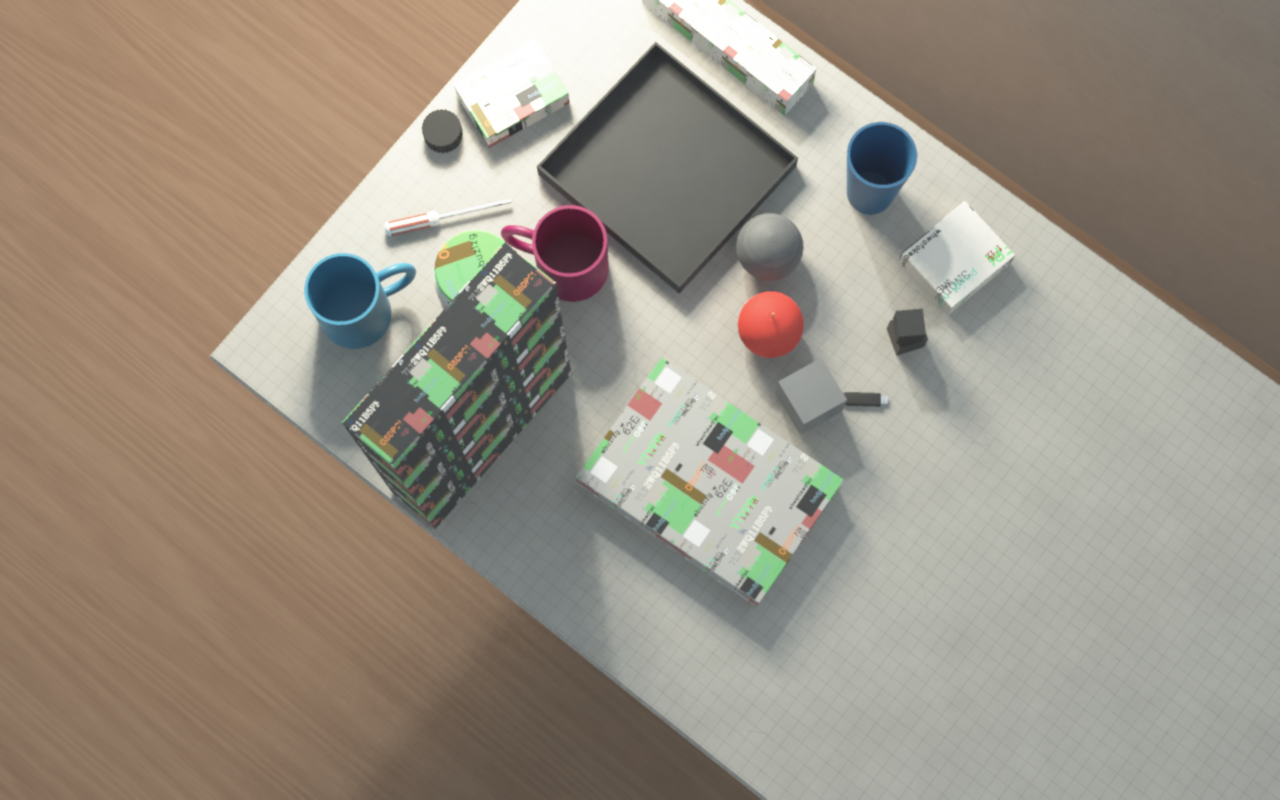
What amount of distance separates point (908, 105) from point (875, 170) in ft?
2.348

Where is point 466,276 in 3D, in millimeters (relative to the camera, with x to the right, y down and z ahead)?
(-162, -115, 1750)

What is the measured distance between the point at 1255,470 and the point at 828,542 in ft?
1.393

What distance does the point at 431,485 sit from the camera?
1.693 meters

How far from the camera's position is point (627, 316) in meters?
1.881

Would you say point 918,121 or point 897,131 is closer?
point 897,131

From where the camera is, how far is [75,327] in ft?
8.283

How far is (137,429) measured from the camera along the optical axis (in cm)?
249.1

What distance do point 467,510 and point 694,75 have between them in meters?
0.499

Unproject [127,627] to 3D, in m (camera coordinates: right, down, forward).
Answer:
(-0.662, 0.294, 2.428)

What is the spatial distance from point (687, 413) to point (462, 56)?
974 mm

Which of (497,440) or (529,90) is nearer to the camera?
(497,440)

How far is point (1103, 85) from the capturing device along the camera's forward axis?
218.2 cm

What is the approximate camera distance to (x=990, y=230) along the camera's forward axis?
1871mm

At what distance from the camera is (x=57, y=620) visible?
95.72 inches

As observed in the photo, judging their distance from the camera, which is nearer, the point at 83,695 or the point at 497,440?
the point at 497,440

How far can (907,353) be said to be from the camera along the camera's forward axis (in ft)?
6.132
